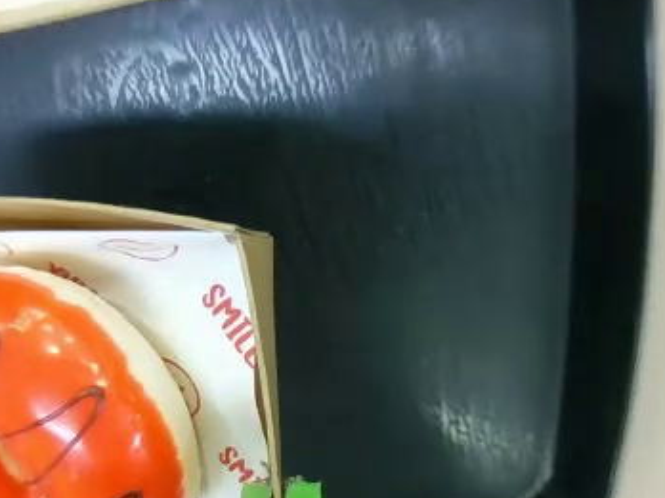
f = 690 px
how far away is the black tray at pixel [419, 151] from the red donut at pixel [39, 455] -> 14.9 centimeters.
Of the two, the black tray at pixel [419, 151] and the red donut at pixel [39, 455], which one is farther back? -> The black tray.
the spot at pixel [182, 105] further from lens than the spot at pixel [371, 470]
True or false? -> False.
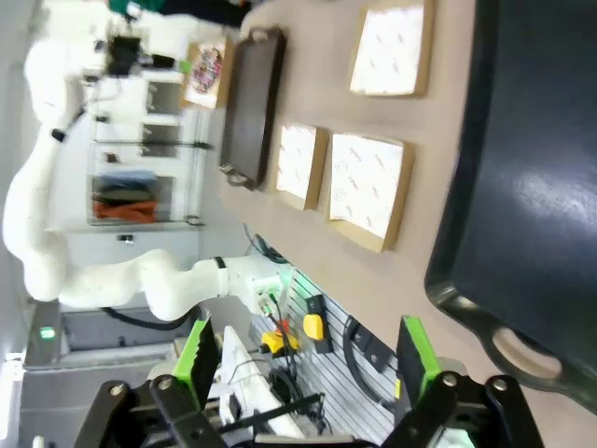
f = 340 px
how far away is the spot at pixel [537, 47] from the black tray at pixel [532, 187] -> 14.3 centimeters.
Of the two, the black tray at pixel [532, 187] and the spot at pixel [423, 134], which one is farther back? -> The spot at pixel [423, 134].
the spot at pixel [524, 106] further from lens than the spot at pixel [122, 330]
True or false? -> False.
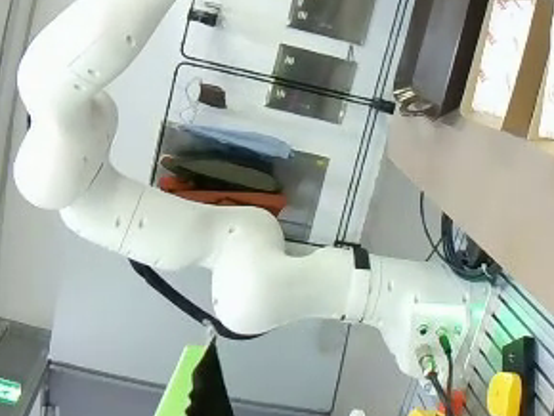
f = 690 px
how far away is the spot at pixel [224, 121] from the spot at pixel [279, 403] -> 195.0 centimeters.
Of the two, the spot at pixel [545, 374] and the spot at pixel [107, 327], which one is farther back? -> The spot at pixel [107, 327].
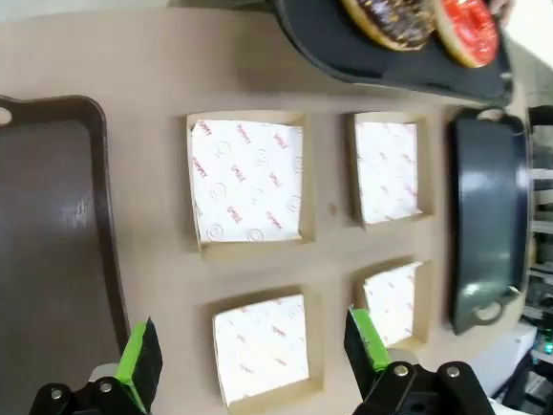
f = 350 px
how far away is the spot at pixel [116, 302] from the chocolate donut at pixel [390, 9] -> 39.0 centimeters.
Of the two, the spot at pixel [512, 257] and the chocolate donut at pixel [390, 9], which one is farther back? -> The spot at pixel [512, 257].
